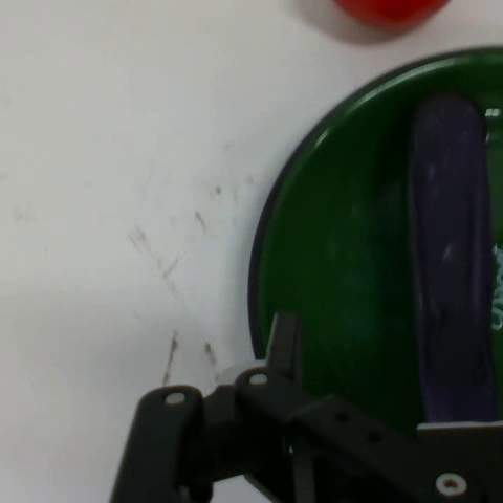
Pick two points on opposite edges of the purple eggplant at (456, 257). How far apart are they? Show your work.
Real size ≈ 3.2 cm
Opposite edges: (413, 260), (490, 255)
Size in pixels = √((490 − 413)² + (260 − 255)²) = 77 px
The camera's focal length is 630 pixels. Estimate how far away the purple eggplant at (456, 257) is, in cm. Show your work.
Depth = focal length × real size / size in pixels = 630 × 3.2 / 77 = 26.2 cm
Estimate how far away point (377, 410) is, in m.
0.28
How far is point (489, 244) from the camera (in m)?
0.27
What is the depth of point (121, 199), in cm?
29.6
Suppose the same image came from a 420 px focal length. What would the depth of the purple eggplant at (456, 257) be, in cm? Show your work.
Depth = focal length × real size / size in pixels = 420 × 3.2 / 77 = 17.5 cm
